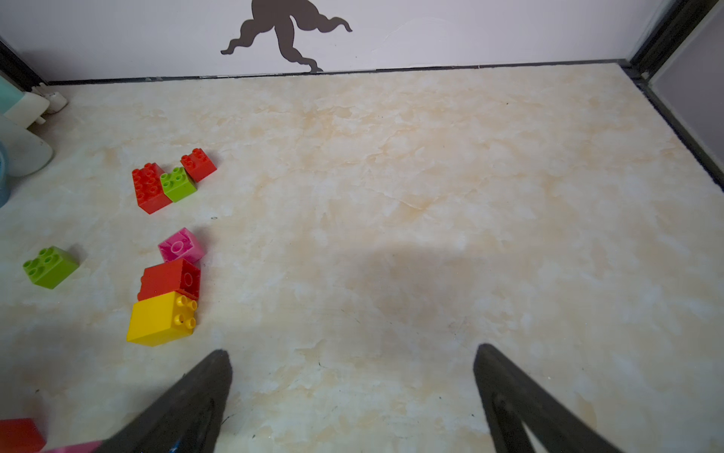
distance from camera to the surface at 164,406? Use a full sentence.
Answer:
Along the camera's viewing axis, the surface at 164,406 is 68 mm out.
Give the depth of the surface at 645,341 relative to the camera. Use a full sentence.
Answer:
The surface at 645,341 appears at a camera distance of 213 mm.
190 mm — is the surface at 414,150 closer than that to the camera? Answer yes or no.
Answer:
No
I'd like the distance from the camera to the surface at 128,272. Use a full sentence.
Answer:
From where the picture was taken, the surface at 128,272 is about 289 mm away.
